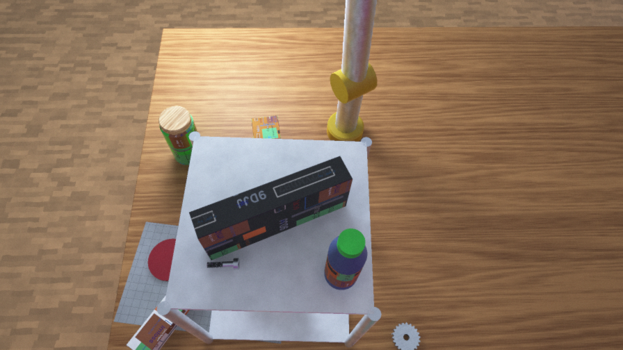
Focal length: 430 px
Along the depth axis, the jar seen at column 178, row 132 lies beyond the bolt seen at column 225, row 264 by 320 millimetres.
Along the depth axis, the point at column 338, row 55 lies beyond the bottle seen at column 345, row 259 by 710 millimetres.
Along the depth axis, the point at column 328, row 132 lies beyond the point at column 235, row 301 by 481 millimetres.
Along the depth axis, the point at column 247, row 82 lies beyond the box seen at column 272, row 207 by 605 millimetres.
